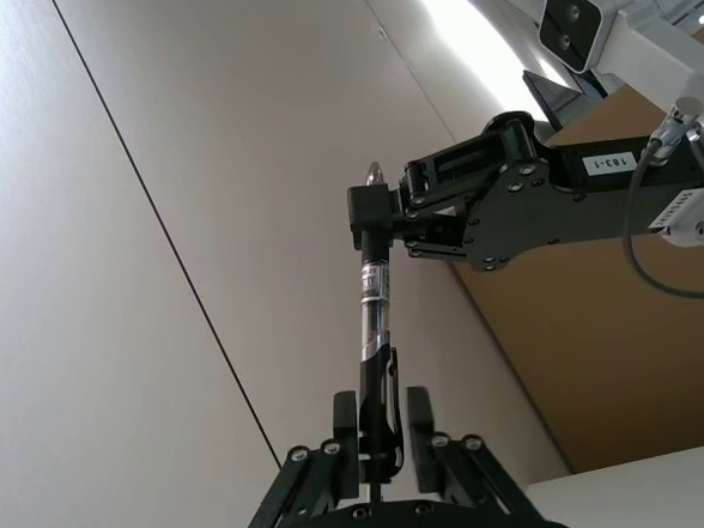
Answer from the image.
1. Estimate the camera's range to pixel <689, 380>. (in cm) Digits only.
78
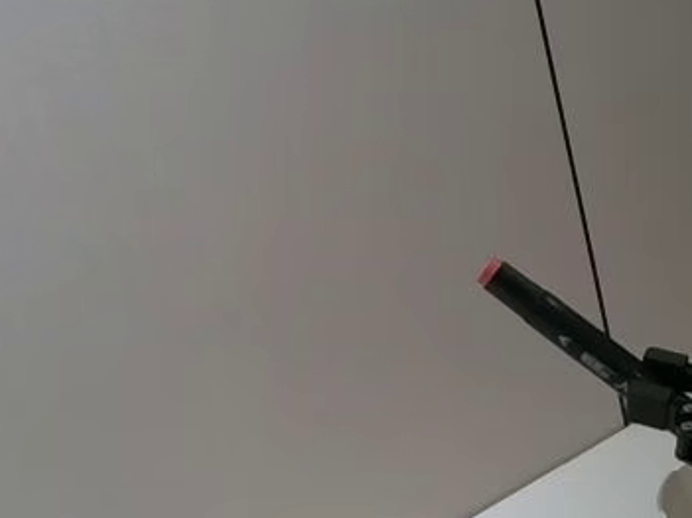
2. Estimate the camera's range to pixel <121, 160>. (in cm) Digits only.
44
